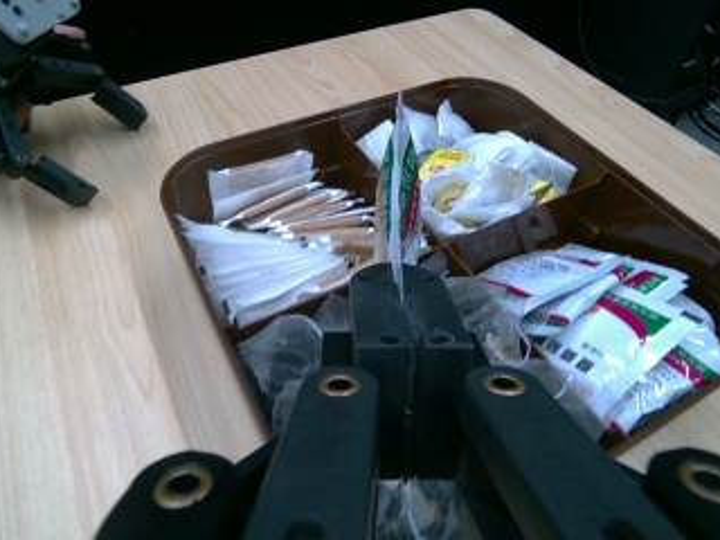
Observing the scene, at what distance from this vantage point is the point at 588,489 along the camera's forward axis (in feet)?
0.170

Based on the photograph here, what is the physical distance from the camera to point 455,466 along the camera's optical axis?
81 mm

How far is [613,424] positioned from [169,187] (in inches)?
9.88

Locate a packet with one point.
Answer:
(399,190)

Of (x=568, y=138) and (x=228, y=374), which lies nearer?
(x=228, y=374)

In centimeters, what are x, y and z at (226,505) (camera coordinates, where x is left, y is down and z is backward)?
(1.5, 2.6, -5.3)

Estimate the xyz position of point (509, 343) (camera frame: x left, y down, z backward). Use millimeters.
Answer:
(-68, 33, -225)

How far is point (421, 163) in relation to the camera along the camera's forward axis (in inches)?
13.03

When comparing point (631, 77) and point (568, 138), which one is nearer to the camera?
point (568, 138)

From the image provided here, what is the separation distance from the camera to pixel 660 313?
0.244 metres

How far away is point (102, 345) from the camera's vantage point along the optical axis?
0.905ft

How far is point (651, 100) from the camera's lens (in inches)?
59.40

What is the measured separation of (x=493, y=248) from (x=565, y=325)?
62 millimetres

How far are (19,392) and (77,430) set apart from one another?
4.3 centimetres

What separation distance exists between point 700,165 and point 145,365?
447 millimetres

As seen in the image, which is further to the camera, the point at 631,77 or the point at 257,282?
the point at 631,77

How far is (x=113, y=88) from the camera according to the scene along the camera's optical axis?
1.240 ft

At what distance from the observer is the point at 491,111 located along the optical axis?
0.362 m
